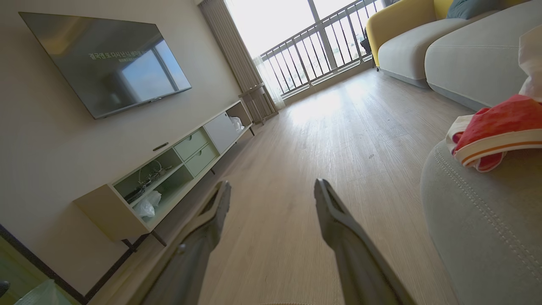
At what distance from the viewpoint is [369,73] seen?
2632mm

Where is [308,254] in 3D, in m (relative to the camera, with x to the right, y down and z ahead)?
(0.133, 0.353, 0.709)

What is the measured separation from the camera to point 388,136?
1.13 meters

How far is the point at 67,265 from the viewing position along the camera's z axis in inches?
40.04

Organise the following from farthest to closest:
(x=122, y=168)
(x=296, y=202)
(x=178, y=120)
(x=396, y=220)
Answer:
(x=178, y=120) → (x=122, y=168) → (x=296, y=202) → (x=396, y=220)

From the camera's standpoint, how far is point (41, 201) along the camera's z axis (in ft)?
3.31

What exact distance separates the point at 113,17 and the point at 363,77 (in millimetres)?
2612

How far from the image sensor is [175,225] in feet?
4.51

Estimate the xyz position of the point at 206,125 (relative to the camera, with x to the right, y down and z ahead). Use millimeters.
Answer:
(-549, -218, 1794)

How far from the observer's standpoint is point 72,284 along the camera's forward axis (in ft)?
3.32

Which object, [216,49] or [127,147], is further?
[216,49]

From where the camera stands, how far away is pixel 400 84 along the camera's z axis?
171.1 cm

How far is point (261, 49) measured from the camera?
129.01 inches

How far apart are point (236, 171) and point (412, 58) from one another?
4.898 ft

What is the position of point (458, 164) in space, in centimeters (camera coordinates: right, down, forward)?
(30.6, 2.3, 33.1)

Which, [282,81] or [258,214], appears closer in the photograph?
[258,214]

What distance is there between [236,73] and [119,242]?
2.62 m

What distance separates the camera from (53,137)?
112.7cm

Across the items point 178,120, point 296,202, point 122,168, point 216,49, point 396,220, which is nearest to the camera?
point 396,220

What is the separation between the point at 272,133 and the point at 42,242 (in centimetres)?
184.9

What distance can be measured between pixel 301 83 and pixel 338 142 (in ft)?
7.46

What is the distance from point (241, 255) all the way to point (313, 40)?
10.279 ft
